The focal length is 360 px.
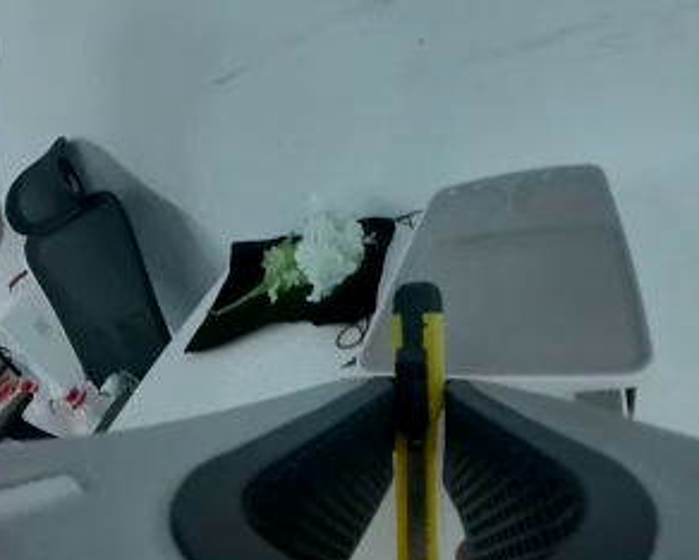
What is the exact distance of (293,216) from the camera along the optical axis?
2.113 feet

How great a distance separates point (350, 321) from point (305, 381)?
0.295 feet

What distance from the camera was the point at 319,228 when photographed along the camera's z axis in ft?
1.580

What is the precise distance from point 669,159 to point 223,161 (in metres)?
0.708

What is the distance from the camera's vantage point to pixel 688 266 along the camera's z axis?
27.6cm

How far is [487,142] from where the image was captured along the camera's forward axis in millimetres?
431

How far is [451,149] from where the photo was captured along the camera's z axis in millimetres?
457

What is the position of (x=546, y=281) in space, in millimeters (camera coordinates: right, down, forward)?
(146, 5, 246)

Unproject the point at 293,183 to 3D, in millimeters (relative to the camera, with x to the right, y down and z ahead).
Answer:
(-97, -159, 597)

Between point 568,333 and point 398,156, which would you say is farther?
point 398,156

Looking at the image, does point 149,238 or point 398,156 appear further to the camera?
point 149,238

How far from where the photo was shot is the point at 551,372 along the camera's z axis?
0.196 m

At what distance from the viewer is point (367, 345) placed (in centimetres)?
29.5

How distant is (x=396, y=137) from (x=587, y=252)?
0.323m

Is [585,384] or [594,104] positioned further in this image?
[594,104]

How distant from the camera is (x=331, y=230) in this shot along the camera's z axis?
484 millimetres

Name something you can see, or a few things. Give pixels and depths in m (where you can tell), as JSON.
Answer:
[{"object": "grey lid", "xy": [539, 266], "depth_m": 0.259}, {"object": "yellow utility knife", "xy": [420, 434]}]

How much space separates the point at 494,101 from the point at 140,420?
26.53 inches
